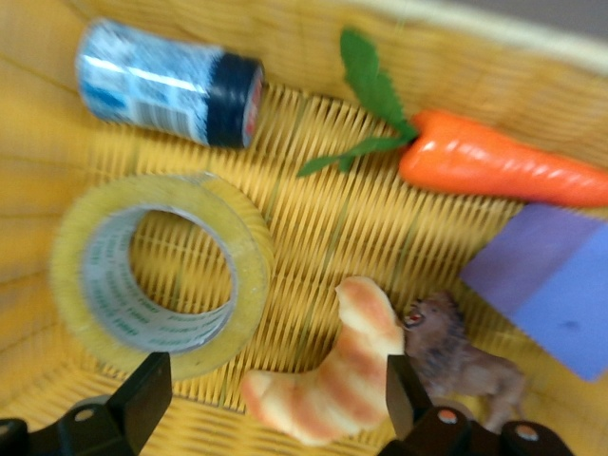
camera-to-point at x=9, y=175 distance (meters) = 0.19
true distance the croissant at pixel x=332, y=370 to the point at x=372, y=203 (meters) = 0.10
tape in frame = Y
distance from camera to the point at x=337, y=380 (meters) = 0.22
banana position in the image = Not in view
